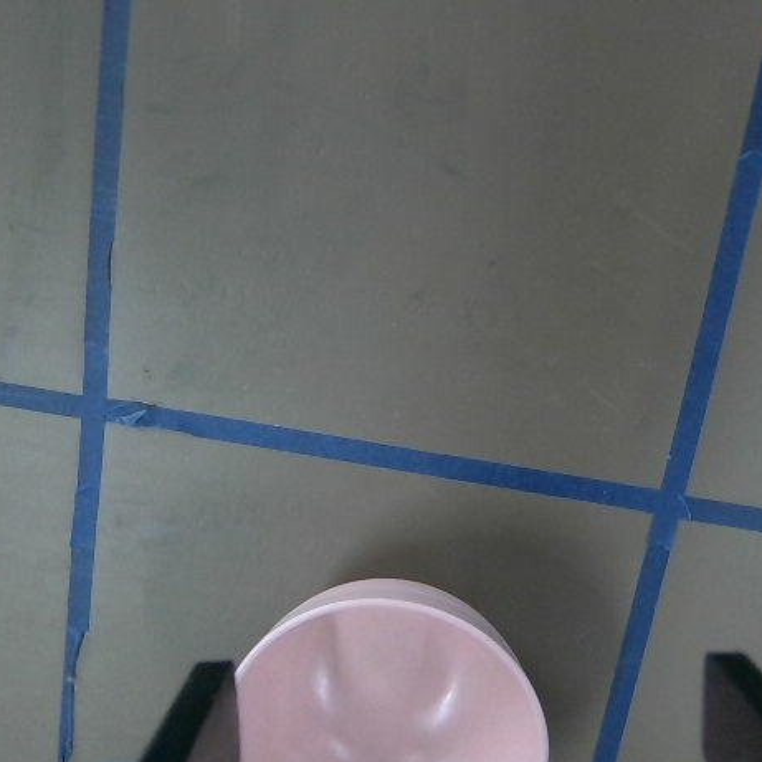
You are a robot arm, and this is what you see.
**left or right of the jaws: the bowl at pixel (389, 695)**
left

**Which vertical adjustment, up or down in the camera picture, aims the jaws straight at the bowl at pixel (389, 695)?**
down

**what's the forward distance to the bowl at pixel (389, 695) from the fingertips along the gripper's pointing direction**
approx. 15.9 centimetres

